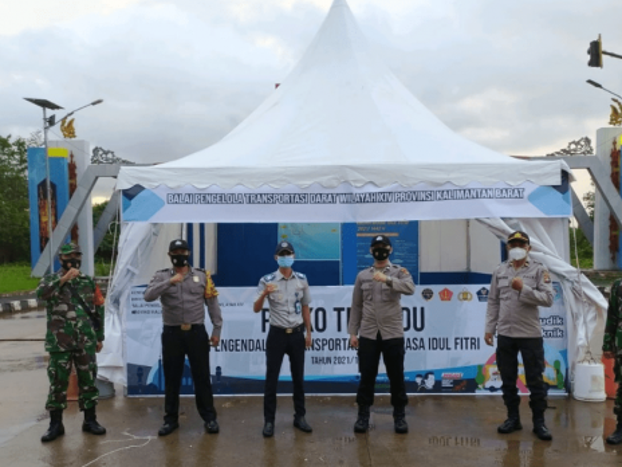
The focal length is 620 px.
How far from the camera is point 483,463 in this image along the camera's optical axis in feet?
15.4

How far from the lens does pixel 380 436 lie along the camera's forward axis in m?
5.33

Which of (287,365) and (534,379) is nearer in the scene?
(534,379)

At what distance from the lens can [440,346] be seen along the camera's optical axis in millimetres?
6589

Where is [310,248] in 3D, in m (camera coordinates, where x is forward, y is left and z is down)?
(9.52, 0.01, 0.24)

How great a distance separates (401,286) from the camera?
17.1 ft

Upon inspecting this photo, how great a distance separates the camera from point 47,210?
25.2 meters

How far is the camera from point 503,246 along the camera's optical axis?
337 inches

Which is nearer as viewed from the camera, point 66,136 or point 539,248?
point 539,248

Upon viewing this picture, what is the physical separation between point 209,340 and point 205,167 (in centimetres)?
196

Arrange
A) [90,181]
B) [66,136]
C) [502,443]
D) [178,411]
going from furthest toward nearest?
1. [66,136]
2. [90,181]
3. [178,411]
4. [502,443]

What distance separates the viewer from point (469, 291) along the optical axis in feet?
21.7

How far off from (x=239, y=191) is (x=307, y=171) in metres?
0.76

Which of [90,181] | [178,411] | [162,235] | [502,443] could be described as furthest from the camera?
[90,181]

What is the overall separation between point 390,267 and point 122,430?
9.25 feet

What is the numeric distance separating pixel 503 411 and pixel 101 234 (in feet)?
78.3

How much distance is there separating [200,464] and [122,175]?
3.24 m

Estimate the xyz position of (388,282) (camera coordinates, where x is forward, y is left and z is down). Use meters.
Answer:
(5.18, -0.65, 0.41)

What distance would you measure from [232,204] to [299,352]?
6.23 ft

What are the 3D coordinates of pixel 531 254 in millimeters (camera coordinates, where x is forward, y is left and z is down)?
(6563, -2346, 221)

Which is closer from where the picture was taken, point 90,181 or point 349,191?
point 349,191

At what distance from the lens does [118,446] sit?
520cm

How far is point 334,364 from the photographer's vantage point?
6665 millimetres
